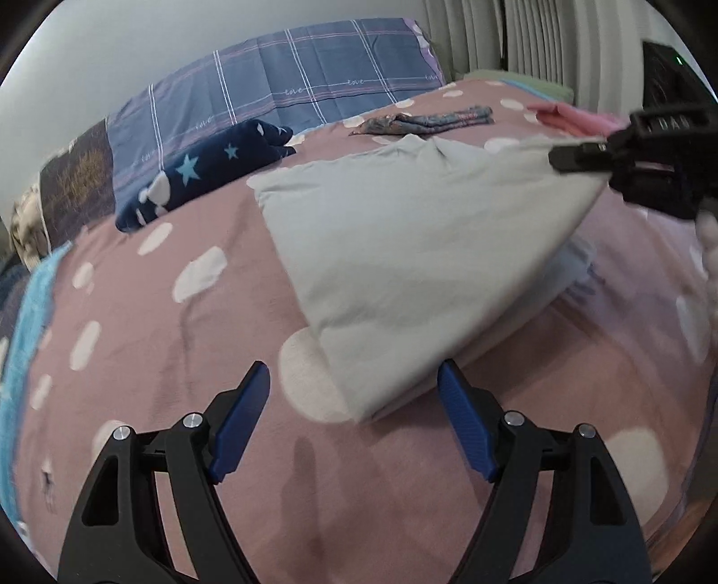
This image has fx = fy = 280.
Q: distance between the spot at (178, 314) and the spot at (129, 391) (mm)? Tell me briefly. Around 83 mm, point to point.
How far does the spot at (201, 356) sit from the spot at (461, 90) (mm)? Tell me briefly. Around 942 mm, point to point.
The spot at (201, 356) or the spot at (461, 90), which one's closer? Tell me briefly. Looks like the spot at (201, 356).
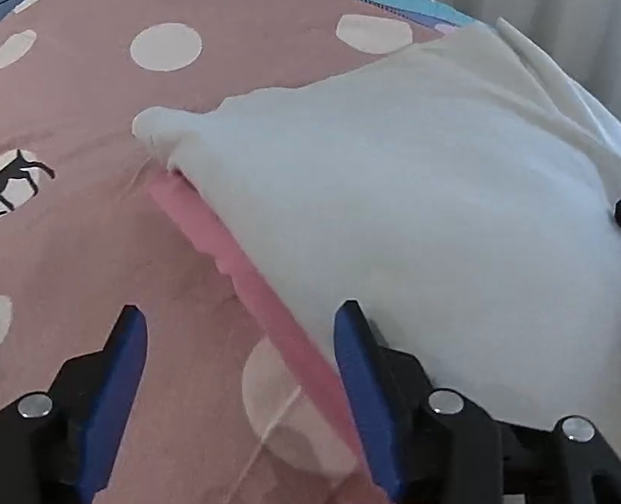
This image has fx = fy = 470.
Q: distance between the spot at (378, 151) and the spot at (130, 160) (mm)? Tell me briefly. Around 162 mm, point to point.
How far does the spot at (49, 71) sit from the spot at (504, 220) (mm)? Tell me briefly. Around 398 mm, point to point.
The spot at (49, 71) or the spot at (378, 151), which one's closer? Tell me briefly. Looks like the spot at (378, 151).
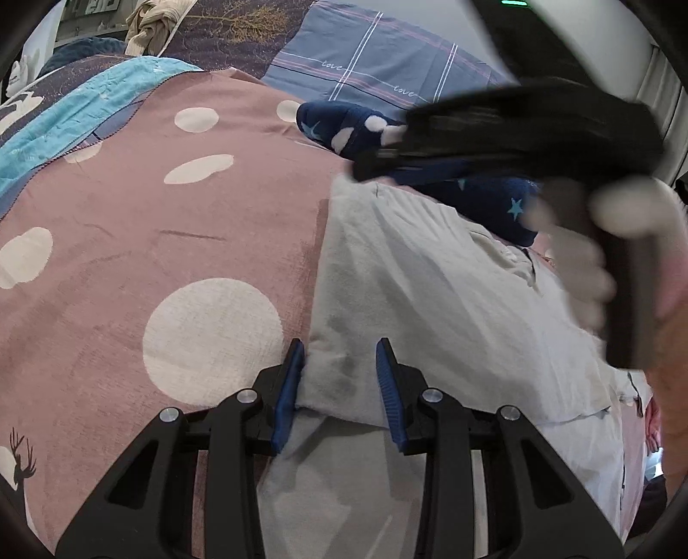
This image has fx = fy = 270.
Q: distance between the spot at (501, 288) and the spot at (567, 328) (mm)? Tell me briefly. Around 144 mm, point to point.
How far does the spot at (326, 431) sit from the spot at (255, 417) (mm)? Tell me briefly. Around 37 mm, point to point.
The spot at (501, 288) or the spot at (376, 61), which one's closer? Tell me briefly. Looks like the spot at (501, 288).
